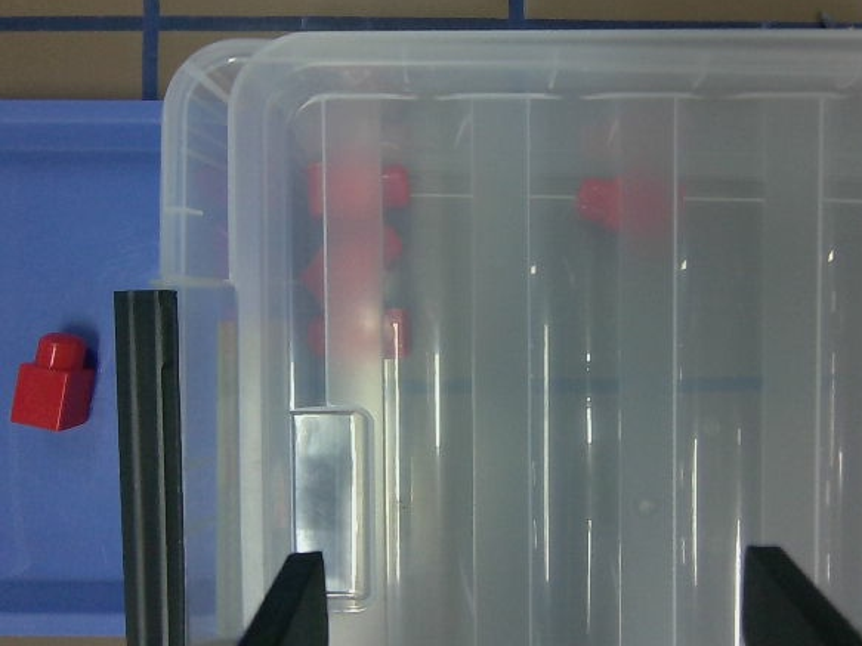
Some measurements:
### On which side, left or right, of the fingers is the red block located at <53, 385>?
left

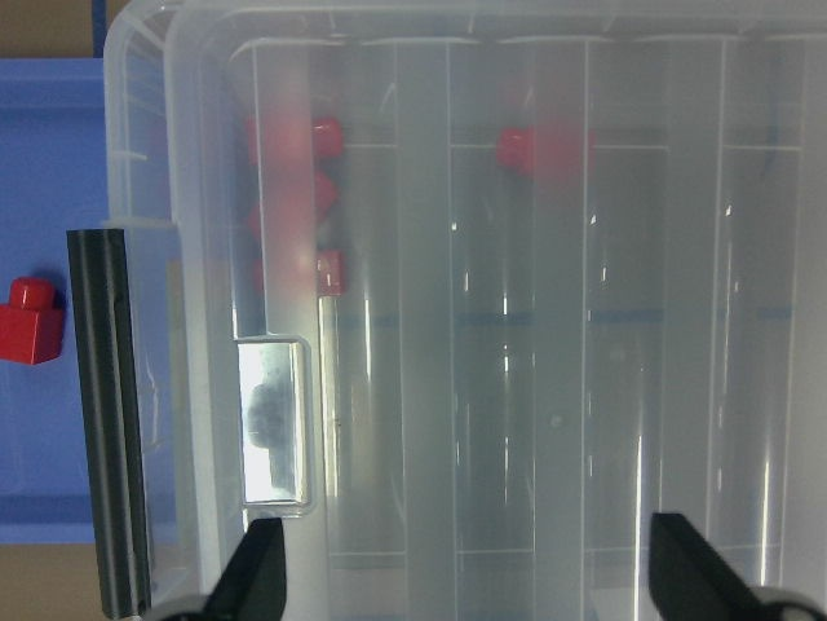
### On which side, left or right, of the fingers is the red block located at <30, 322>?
left

